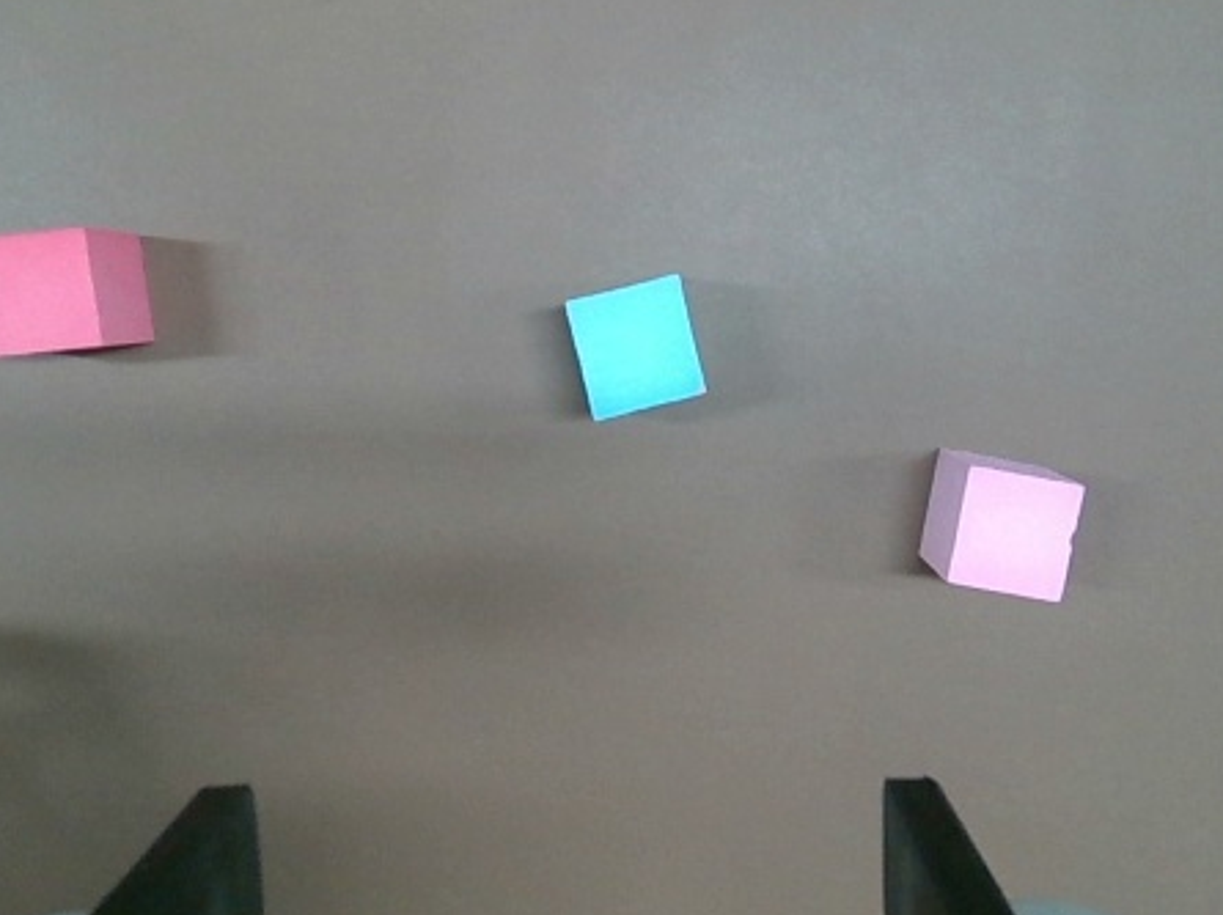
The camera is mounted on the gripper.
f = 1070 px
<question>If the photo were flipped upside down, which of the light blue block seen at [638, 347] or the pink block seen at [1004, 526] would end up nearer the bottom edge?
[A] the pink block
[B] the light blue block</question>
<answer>B</answer>
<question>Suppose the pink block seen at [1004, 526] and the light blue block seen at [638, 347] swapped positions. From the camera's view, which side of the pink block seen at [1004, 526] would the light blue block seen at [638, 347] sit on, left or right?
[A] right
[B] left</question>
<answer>A</answer>
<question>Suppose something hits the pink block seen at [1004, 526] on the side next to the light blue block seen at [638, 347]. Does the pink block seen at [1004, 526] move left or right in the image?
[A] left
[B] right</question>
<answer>B</answer>
